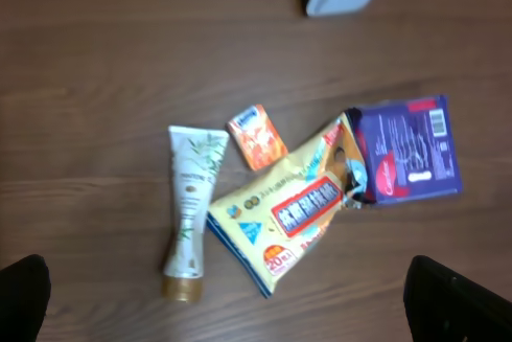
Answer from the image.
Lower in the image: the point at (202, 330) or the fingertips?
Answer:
the point at (202, 330)
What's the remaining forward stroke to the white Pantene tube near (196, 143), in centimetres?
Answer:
about 33.2 centimetres
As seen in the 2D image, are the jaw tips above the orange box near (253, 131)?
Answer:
no
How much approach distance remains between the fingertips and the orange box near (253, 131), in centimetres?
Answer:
about 33.7 centimetres
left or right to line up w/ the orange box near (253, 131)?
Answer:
right
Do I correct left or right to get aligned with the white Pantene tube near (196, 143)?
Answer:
left
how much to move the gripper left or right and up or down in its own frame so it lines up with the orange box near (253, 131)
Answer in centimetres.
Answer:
right by 4.2 centimetres, down by 9.4 centimetres
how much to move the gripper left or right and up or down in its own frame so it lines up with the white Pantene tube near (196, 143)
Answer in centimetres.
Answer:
left by 3.1 centimetres, down by 10.9 centimetres
